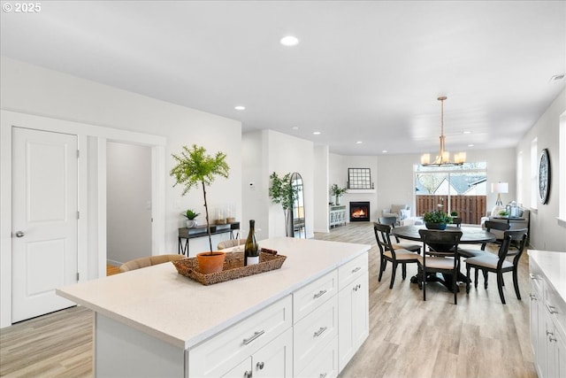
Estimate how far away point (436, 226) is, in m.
4.316
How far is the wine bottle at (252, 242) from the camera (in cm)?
188.8
